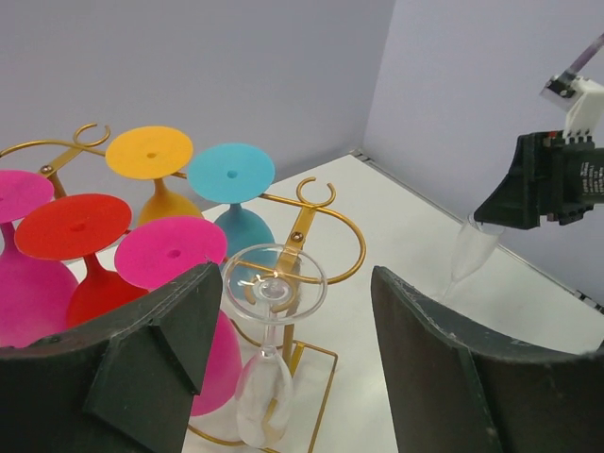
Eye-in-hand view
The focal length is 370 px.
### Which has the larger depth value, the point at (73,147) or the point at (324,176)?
point at (324,176)

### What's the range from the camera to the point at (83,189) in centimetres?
63.4

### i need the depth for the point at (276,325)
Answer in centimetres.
21.6

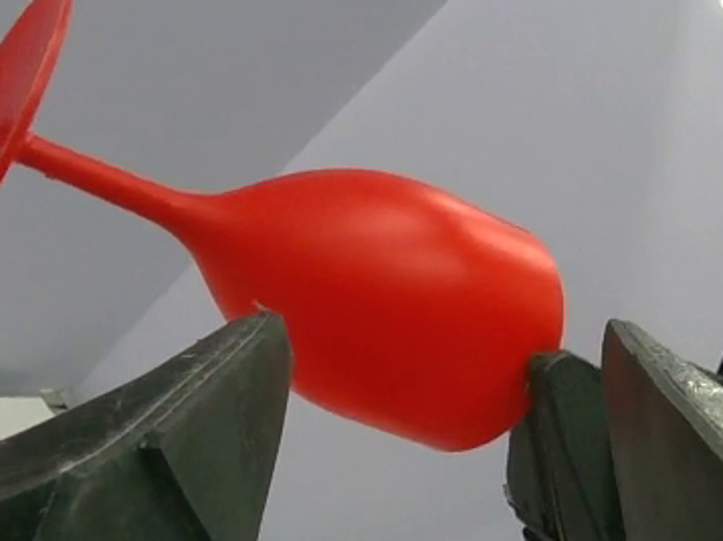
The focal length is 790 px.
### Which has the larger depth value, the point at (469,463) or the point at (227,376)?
point at (469,463)

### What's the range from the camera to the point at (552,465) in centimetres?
24.6

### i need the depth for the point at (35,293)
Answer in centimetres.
92.1

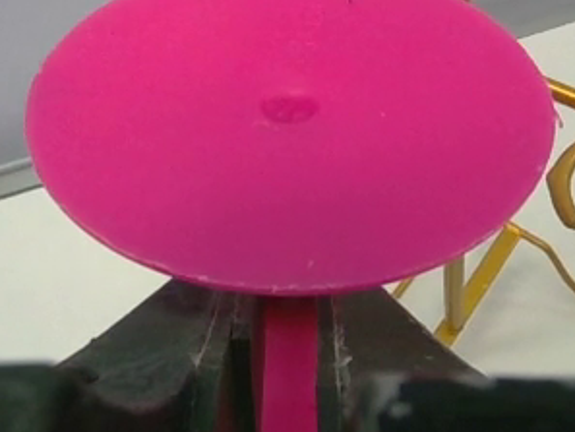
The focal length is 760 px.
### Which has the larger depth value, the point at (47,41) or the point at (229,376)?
point at (47,41)

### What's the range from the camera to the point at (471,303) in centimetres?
44.4

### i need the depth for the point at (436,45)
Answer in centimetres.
11.4

